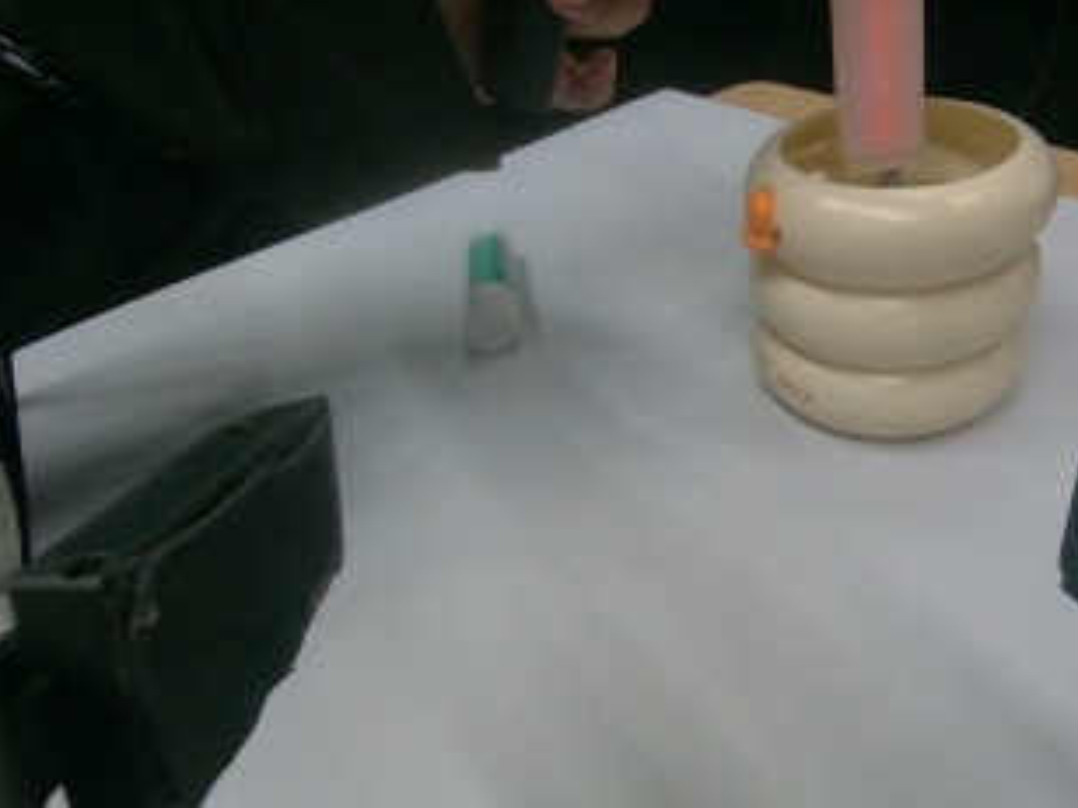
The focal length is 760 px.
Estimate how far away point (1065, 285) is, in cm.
34.3
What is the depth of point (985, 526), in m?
0.25
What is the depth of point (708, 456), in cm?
29.5
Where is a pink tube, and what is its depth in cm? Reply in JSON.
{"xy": [883, 8], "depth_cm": 22.8}
